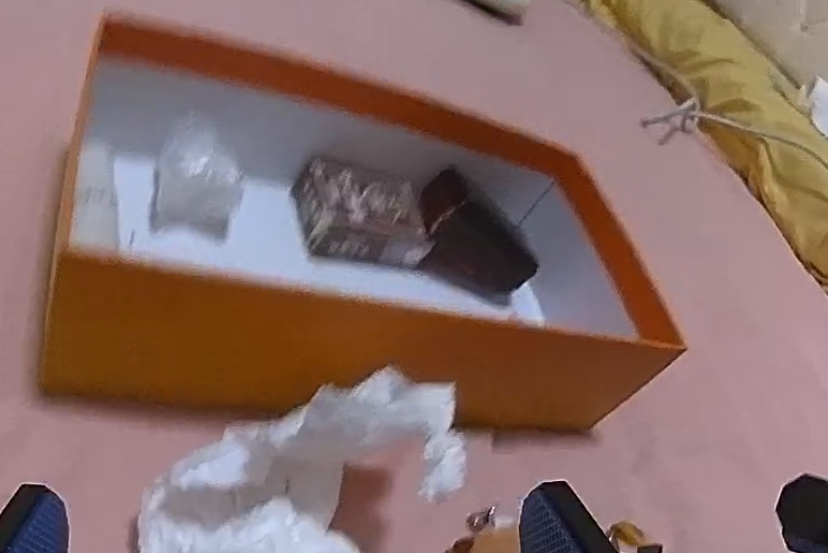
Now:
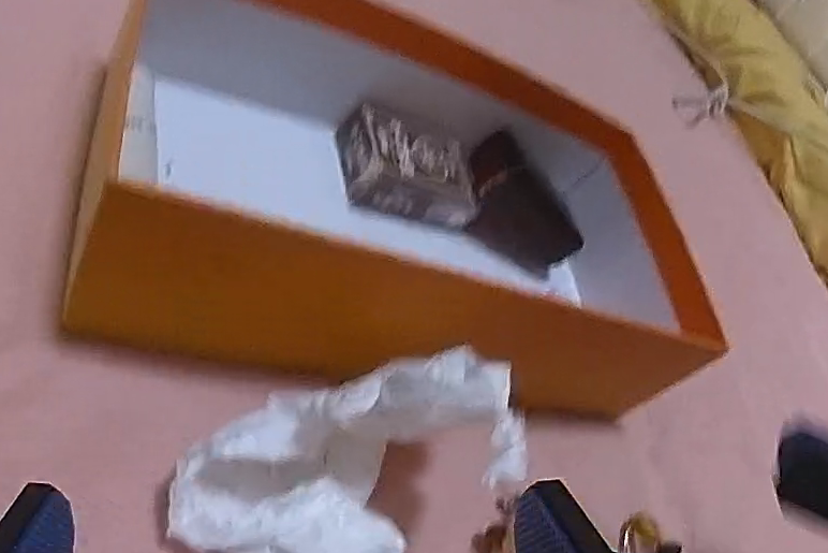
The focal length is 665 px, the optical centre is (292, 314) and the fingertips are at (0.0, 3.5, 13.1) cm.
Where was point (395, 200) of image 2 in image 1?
[350, 246]
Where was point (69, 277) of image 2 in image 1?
[42, 339]
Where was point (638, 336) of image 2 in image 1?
[601, 348]
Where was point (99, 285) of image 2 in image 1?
[68, 345]
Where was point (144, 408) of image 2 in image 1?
[116, 451]
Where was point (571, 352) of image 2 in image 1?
[537, 371]
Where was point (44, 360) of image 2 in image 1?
[23, 413]
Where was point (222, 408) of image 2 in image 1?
[185, 446]
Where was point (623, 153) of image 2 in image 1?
[570, 176]
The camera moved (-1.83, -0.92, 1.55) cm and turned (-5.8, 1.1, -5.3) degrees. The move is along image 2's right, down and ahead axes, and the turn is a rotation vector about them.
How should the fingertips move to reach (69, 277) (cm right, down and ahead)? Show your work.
Same point in image 1: (42, 339)
Lens distortion: too large to triangulate
Depth ≈ 17.1 cm
Right of the camera ≈ -6.0 cm
Down from the camera ≈ -1.0 cm
Offset = (right, down, depth) − fingertips = (-6.0, -1.0, 17.1) − (0.0, 3.5, 13.1) = (-6.0, -4.5, 4.0) cm
If I closed now, would that point be between the fingertips? no
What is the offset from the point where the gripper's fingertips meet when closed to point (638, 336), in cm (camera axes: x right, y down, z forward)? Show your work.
Same point in image 1: (601, 348)
Lens distortion: too large to triangulate
Depth ≈ 20.1 cm
Right of the camera ≈ 11.6 cm
Down from the camera ≈ 0.7 cm
Offset = (right, down, depth) − fingertips = (11.6, 0.7, 20.1) − (0.0, 3.5, 13.1) = (11.6, -2.8, 7.0) cm
If I closed now, would that point be between the fingertips? no
